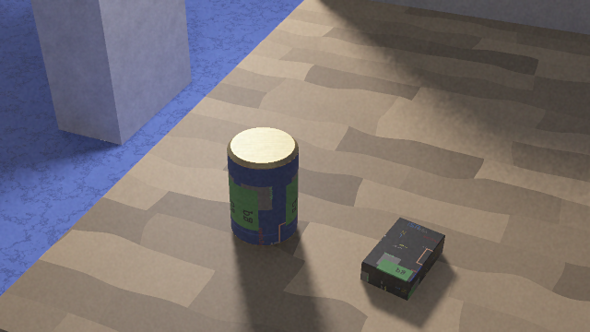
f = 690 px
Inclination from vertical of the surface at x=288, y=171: 0°
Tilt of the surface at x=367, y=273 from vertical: 0°
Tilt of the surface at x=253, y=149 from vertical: 90°
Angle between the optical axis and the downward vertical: 55°
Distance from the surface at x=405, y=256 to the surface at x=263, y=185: 160 millimetres
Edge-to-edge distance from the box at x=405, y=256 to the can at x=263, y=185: 93 millimetres
